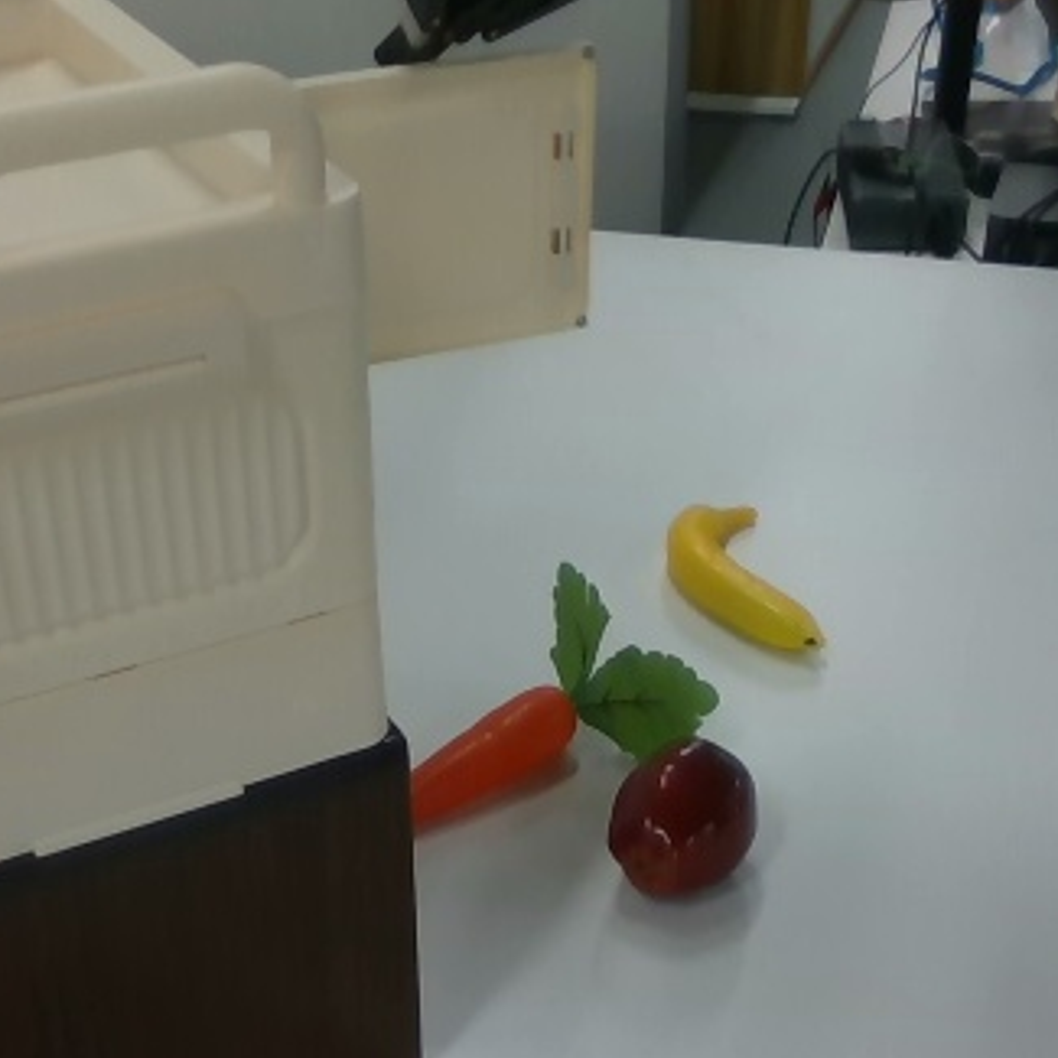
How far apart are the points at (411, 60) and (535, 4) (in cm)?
7.0
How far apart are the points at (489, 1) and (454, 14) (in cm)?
1.9
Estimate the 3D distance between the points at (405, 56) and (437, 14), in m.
0.041
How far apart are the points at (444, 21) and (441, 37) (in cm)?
1.4
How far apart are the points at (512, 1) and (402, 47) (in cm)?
6.1
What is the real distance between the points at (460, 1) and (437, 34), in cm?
2.3
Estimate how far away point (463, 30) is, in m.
1.018
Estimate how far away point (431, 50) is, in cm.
102.5
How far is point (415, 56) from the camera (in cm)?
102.5
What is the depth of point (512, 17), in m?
1.029
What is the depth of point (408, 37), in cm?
101.7
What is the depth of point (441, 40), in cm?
102.0
